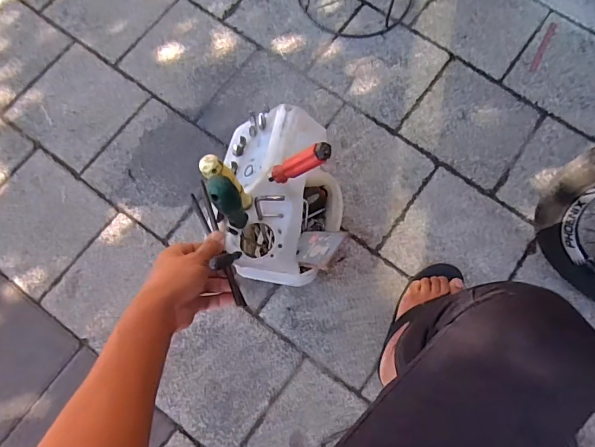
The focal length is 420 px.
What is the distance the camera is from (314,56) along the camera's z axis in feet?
3.222

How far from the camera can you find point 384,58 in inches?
38.51

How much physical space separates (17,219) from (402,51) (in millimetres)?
940

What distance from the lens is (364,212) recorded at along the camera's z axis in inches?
35.04

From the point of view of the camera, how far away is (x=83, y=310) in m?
0.820

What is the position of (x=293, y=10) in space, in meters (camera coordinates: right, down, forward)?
(-0.010, -0.514, 1.006)

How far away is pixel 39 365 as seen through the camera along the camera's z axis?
795 mm

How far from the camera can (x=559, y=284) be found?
2.789ft

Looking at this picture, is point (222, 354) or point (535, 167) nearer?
point (222, 354)

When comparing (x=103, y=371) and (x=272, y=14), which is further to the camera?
(x=272, y=14)

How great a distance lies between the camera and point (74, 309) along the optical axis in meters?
0.822

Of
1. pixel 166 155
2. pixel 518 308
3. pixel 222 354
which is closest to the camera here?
pixel 518 308

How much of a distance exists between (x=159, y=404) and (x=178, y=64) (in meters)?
0.744

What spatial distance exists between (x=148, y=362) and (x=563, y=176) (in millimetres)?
633

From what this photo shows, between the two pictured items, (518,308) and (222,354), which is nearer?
(518,308)

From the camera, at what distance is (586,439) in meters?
0.786

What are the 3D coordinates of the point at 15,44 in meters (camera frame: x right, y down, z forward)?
(-0.675, -0.428, 0.983)

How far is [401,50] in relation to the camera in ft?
3.225

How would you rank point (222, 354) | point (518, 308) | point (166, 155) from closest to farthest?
1. point (518, 308)
2. point (222, 354)
3. point (166, 155)

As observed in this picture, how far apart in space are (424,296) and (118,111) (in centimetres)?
78.3

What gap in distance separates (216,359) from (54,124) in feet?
2.106

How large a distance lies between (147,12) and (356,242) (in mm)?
750

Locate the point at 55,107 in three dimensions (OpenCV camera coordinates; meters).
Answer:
(-0.557, -0.266, 0.946)
